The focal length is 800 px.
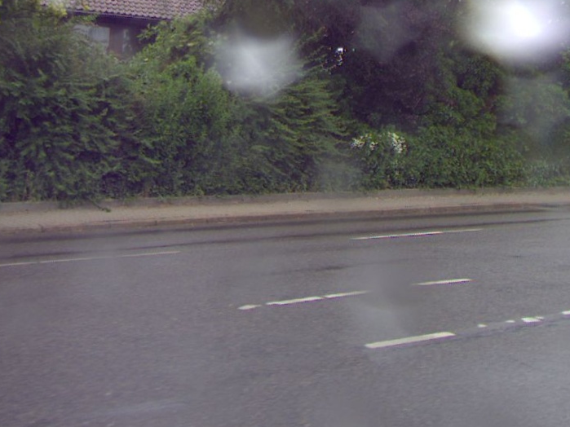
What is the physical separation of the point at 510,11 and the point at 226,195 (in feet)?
35.2

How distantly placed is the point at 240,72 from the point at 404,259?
10037 millimetres

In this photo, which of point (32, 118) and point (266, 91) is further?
point (266, 91)

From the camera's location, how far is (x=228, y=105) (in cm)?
1758

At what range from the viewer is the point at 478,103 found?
2290 cm

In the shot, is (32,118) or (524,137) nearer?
(32,118)

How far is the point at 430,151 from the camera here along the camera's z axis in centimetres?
2162

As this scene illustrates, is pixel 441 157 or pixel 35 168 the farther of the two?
pixel 441 157

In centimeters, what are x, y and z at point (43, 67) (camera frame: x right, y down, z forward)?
(-463, -268, 1484)

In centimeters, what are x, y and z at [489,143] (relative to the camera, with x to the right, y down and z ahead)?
(537, -186, 2310)

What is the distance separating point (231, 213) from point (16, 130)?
4367 millimetres

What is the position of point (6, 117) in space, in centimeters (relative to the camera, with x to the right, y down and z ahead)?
(-533, -172, 1474)

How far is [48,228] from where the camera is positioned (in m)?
12.3

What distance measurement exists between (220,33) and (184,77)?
239 centimetres

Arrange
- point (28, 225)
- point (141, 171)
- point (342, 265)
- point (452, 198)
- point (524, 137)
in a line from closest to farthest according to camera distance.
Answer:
point (342, 265), point (28, 225), point (141, 171), point (452, 198), point (524, 137)

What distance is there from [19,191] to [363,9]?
380 inches

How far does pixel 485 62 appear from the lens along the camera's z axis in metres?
23.1

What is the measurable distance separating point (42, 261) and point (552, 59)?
1699 cm

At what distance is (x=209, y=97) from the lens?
55.8ft

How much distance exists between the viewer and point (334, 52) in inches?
850

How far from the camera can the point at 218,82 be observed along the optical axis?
62.3ft

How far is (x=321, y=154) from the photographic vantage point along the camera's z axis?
19.4 meters

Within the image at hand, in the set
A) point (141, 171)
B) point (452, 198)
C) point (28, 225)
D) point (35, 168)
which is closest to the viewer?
point (28, 225)
